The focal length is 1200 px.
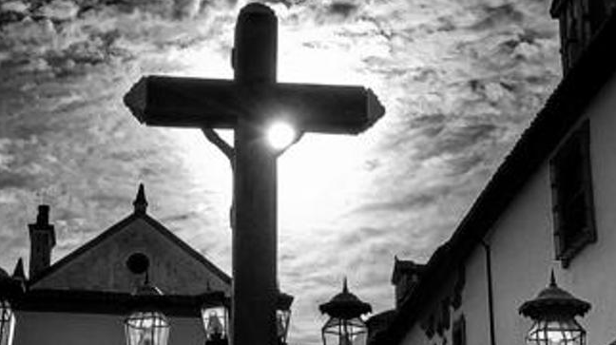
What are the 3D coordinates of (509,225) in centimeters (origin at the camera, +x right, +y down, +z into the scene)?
(280, 75, 1697)

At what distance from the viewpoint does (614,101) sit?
13001 mm

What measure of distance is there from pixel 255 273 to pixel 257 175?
1.67 feet

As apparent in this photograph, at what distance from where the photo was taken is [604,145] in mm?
13282

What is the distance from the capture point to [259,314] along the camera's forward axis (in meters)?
5.80

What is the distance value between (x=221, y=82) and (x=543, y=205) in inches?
385

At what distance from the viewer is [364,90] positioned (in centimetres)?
642

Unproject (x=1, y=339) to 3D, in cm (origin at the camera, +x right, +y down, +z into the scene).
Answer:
(-168, 92, 645)

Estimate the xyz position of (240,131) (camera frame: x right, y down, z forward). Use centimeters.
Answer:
(-35, -21, 623)

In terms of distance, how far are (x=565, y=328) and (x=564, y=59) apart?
8524 millimetres

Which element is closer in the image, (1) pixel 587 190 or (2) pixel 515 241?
(1) pixel 587 190

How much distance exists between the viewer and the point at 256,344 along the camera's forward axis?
5.71 meters

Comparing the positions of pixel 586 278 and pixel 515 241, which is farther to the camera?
pixel 515 241

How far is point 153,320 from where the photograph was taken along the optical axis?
877cm

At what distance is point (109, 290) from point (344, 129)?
26258mm

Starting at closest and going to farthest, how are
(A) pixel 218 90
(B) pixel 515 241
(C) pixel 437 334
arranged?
(A) pixel 218 90
(B) pixel 515 241
(C) pixel 437 334

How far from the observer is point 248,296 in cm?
583

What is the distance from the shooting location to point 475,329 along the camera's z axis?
18664mm

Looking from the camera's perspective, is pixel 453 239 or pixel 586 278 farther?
pixel 453 239

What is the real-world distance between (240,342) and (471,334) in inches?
534

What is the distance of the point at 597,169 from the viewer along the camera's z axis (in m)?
13.4

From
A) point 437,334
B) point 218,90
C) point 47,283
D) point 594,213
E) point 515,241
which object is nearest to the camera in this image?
point 218,90

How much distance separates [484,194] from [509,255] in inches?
42.1
